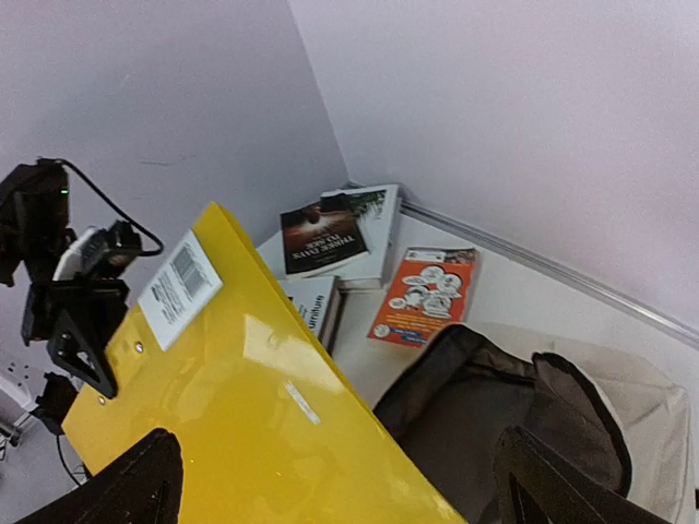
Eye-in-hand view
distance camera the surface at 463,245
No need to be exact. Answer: 65 cm or so.
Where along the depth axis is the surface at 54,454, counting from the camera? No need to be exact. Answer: The surface at 54,454 sits about 53 cm away.
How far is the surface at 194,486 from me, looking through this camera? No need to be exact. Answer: About 22 cm from the camera.
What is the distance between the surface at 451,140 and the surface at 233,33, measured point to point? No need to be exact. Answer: Roughly 47 cm in a straight line.
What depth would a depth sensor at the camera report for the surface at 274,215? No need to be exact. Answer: I'd estimate 86 cm.
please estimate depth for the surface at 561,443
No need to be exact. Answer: 30 cm or so.
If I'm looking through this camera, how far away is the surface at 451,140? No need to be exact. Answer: 60 cm from the camera.
